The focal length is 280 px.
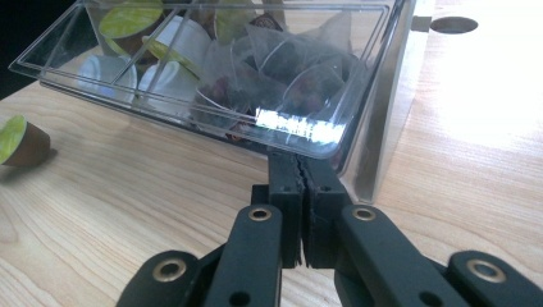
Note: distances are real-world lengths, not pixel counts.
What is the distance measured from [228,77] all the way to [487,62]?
0.844ft

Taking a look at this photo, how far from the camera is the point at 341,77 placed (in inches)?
5.61

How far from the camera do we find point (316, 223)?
0.255 ft

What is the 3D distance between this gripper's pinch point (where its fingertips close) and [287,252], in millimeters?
39

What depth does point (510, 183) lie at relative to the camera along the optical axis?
175mm

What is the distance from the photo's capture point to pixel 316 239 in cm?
7.9

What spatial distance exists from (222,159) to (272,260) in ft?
0.611

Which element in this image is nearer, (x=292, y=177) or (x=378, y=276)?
(x=378, y=276)

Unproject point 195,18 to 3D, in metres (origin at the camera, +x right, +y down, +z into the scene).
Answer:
(-0.055, -0.099, 0.203)

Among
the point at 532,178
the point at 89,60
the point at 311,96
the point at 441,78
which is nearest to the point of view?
the point at 311,96

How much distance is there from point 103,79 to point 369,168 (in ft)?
0.674

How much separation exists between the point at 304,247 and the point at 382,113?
94 mm

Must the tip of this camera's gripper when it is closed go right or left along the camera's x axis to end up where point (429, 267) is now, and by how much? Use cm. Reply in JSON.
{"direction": "right", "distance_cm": 2.1}

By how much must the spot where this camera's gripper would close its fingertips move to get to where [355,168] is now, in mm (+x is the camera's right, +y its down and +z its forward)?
(41, 2, 54)

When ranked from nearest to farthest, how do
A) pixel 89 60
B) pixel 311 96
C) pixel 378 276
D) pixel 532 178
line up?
pixel 378 276 → pixel 311 96 → pixel 532 178 → pixel 89 60

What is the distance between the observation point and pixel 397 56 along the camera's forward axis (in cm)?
13.1

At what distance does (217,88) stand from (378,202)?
0.125 m

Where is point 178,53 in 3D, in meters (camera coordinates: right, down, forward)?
(-0.063, -0.069, 0.190)

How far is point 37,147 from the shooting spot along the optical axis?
27.0cm

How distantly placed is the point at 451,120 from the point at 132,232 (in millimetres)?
259

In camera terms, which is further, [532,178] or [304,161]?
[532,178]

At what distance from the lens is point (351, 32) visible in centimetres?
17.8

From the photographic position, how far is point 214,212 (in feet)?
0.654

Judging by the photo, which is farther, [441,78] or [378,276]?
[441,78]

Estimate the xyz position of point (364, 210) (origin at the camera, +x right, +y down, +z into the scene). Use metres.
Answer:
(0.025, 0.015, 0.073)

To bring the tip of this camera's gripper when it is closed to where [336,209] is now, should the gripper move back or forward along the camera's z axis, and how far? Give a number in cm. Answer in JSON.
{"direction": "back", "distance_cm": 3.4}

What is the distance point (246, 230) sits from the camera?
65 mm
